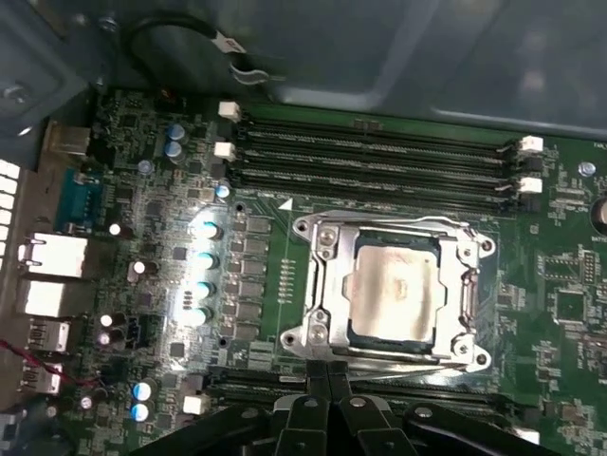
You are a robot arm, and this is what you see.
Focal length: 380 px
Is point (250, 280) less than 10 in from the camera? Format: JSON
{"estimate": true}

Estimate the camera's range to point (184, 423). In inches, please. Format: JSON
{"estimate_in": 6.7}

what depth is point (603, 260) at
In inches, please. Format: JSON
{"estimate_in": 7.5}

Checking: how far is point (239, 124) from my camera right now (inches)? Format: JSON
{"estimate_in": 7.2}

Find which of point (279, 98) and point (65, 364) lies farther from the camera. Format: JSON
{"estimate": "point (279, 98)"}

